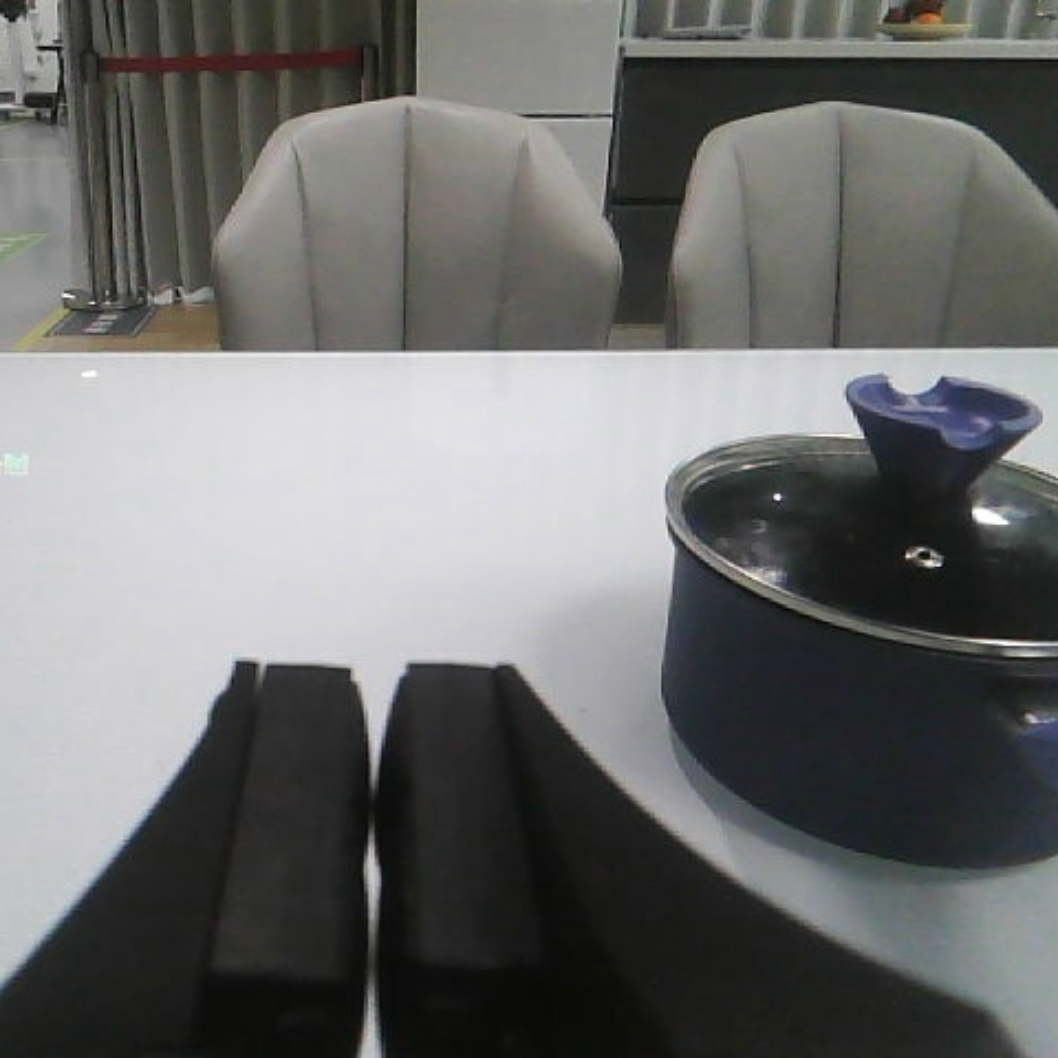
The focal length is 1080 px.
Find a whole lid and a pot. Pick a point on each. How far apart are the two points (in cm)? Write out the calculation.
Whole lid: at (902, 534), depth ~ 36.4 cm
Pot: at (873, 673), depth ~ 32.8 cm
Difference across the image ~ 4.8 cm
Depth difference = 36.4 - 32.8 = 3.6 cm
Distance = sqrt(difference across the image**2 + depth difference**2) = sqrt(4.8**2 + 3.6**2) = 6.0 cm
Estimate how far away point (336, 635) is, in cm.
49.6
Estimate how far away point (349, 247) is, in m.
1.33
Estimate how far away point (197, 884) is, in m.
0.08
